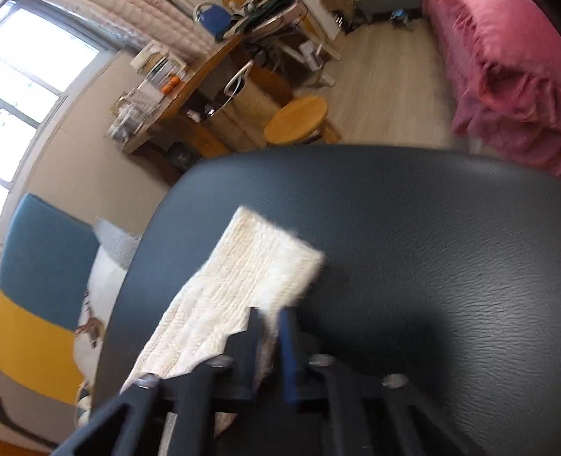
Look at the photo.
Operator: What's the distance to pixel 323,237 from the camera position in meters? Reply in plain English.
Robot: It's 0.140 meters away.
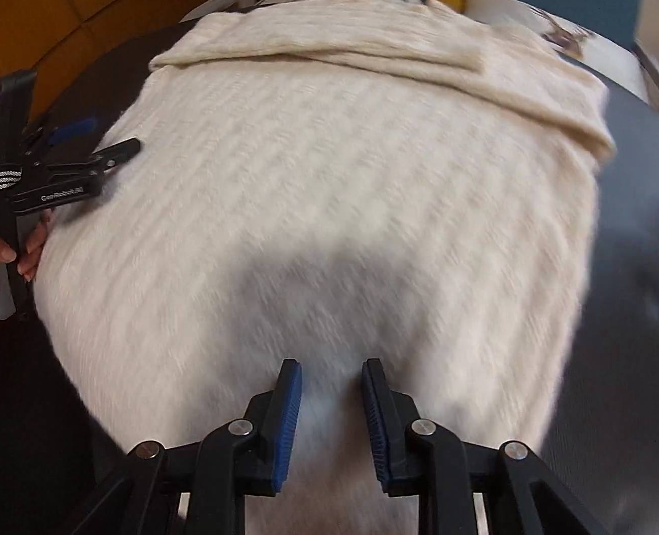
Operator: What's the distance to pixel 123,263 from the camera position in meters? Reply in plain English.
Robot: It's 0.164 meters away.
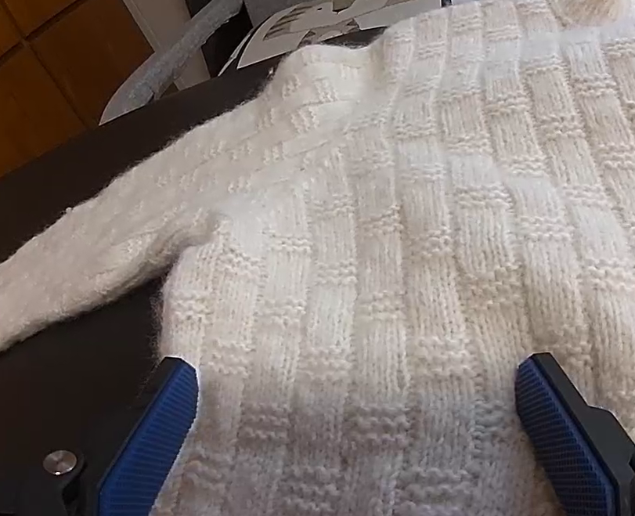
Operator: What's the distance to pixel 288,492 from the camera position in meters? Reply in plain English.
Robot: It's 0.112 meters away.
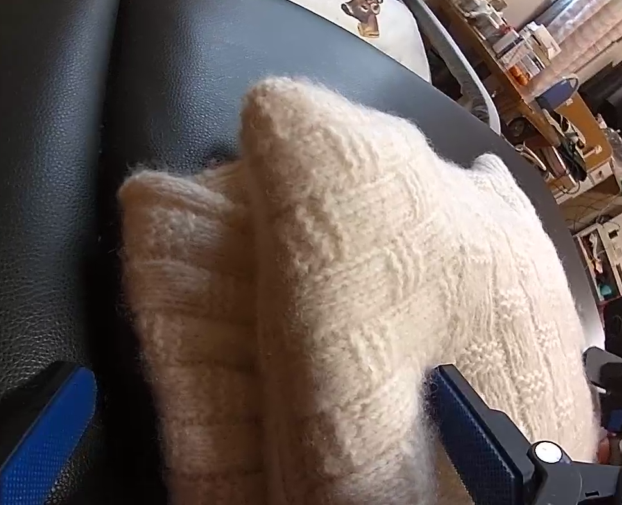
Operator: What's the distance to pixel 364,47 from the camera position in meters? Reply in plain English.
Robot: It's 0.375 meters away.
